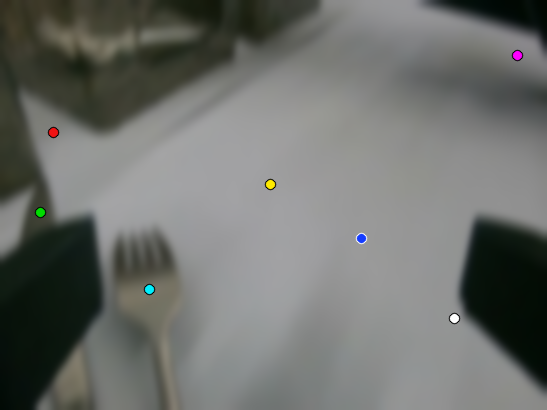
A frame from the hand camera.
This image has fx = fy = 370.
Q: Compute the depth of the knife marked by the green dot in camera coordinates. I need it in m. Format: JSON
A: {"result_m": 0.18}
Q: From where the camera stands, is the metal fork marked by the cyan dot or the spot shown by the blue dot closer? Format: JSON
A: {"result": "metal fork marked by the cyan dot"}
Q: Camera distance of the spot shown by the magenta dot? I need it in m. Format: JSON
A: {"result_m": 0.43}
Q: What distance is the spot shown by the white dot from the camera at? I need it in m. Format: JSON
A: {"result_m": 0.18}
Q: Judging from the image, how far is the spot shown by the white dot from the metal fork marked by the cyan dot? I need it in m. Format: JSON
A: {"result_m": 0.14}
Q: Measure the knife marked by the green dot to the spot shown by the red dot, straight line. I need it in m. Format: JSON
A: {"result_m": 0.07}
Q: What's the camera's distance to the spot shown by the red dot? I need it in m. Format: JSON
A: {"result_m": 0.22}
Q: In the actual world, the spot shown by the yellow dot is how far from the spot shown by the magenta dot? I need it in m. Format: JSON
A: {"result_m": 0.38}
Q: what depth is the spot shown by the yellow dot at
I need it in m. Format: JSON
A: {"result_m": 0.22}
